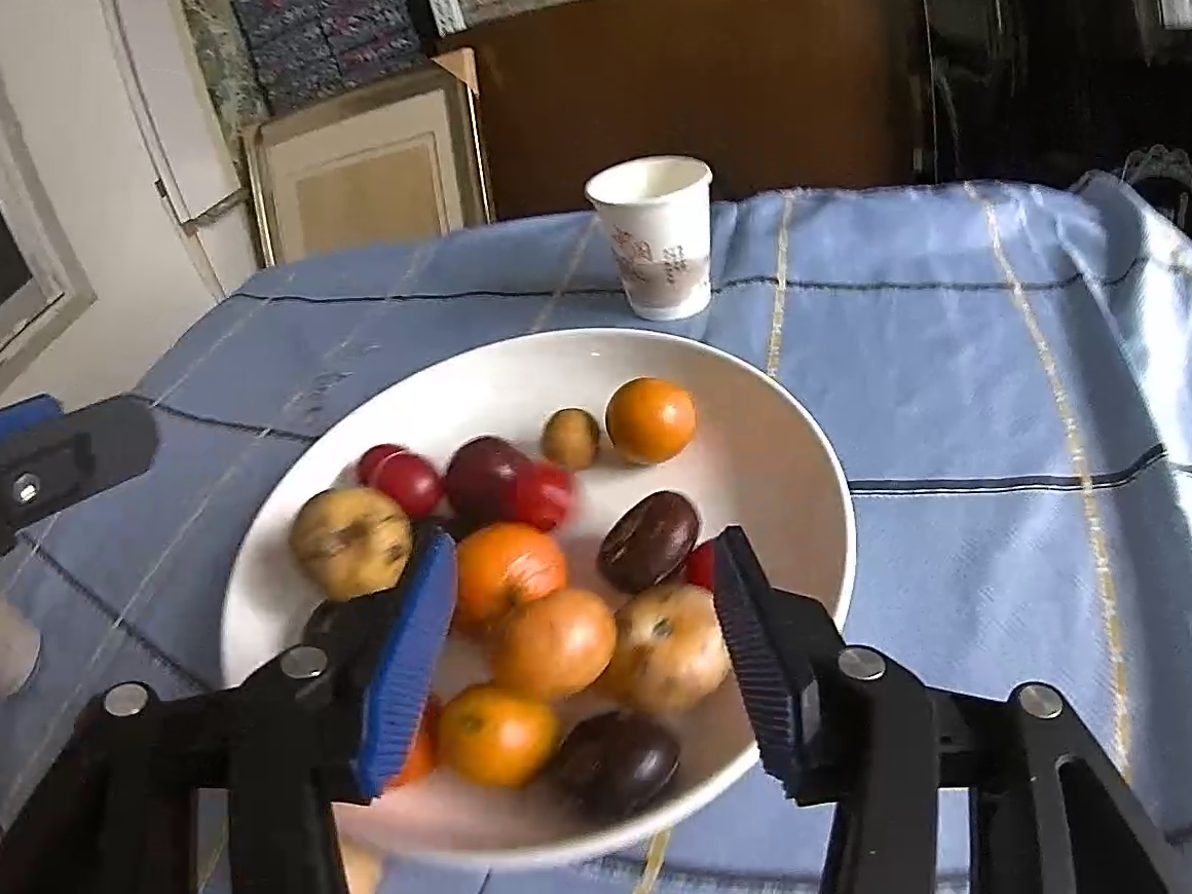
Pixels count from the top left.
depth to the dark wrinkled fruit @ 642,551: 21.0 cm.
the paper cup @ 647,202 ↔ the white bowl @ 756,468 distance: 15.8 cm.
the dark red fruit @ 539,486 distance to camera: 25.3 cm.
